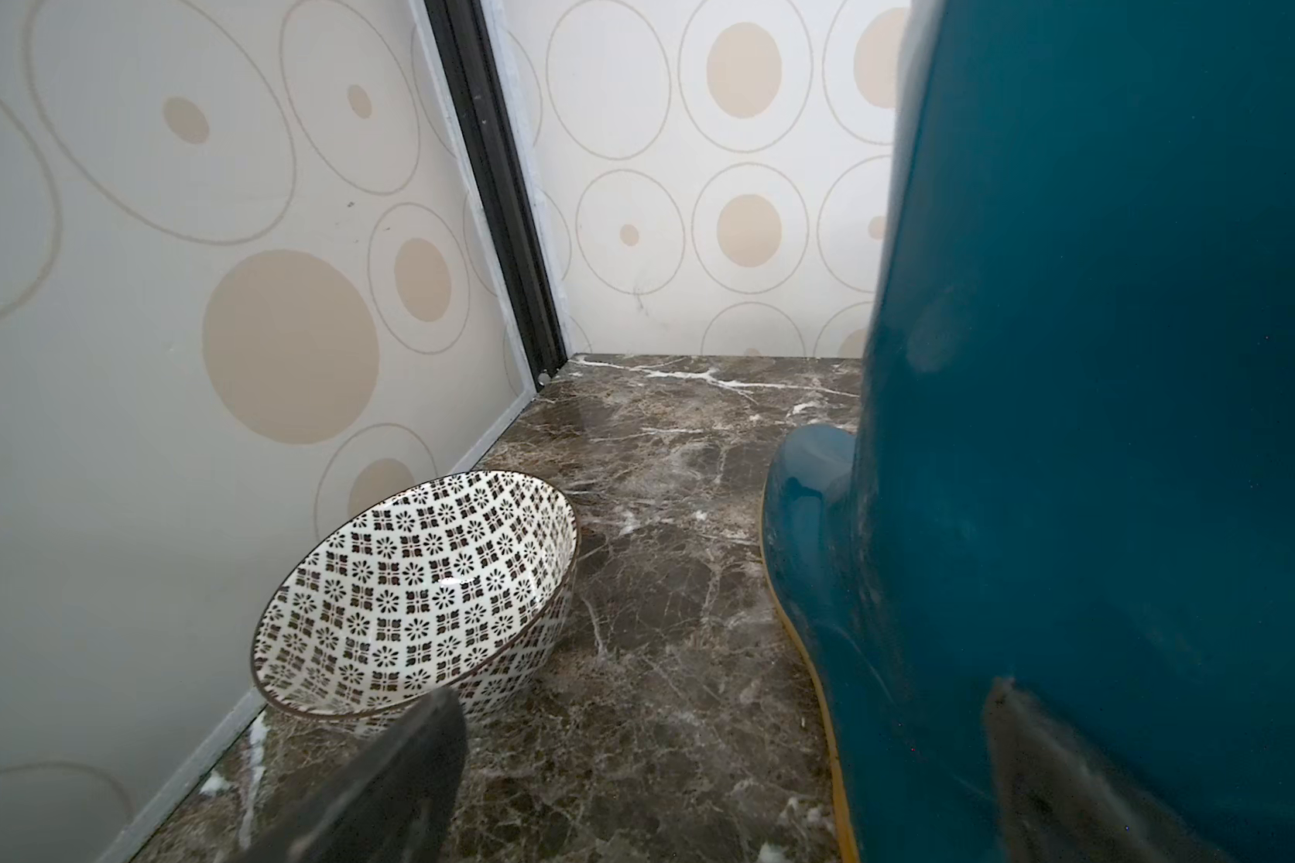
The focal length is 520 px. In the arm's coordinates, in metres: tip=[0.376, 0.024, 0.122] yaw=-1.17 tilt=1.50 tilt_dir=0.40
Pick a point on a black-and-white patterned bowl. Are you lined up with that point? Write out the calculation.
Black-and-white patterned bowl: at (414, 594)
Going straight down, the gripper lands: below the picture
Gap right in the picture ≈ -0.153 m
Gap up in the picture ≈ 0.118 m
Picture right, in the arm's axes = (cos(yaw), sin(yaw)) = (cos(-1.17), sin(-1.17)) = (0.390, -0.921)
Picture up, in the arm's axes = (-sin(yaw), cos(yaw)) = (0.921, 0.390)
Move = gap right × picture right + gap up × picture up = -0.153 × (0.390, -0.921) + 0.118 × (0.921, 0.390) = (0.049, 0.187) m
Goal = tip + move = (0.376, 0.024) + (0.049, 0.187) = (0.425, 0.211) m
Distance to move = √(0.049² + 0.187²) = 0.193 m
Lined up (within 0.02 m)? 0.193 ≥ 0.02, so no
